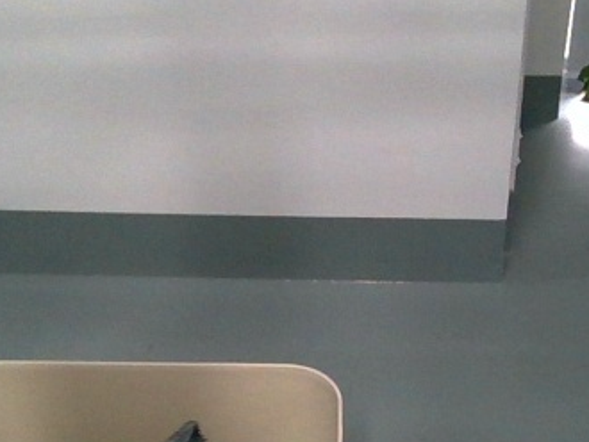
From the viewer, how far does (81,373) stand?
63.3 centimetres

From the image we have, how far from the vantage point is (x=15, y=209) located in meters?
1.200

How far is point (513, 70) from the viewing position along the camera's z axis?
3.252 feet

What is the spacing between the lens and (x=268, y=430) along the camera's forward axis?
0.646 meters

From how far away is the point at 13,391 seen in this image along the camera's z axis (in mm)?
645

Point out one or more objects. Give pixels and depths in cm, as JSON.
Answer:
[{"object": "hamper", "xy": [49, 410], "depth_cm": 65.3}]

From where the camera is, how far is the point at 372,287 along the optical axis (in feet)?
3.807
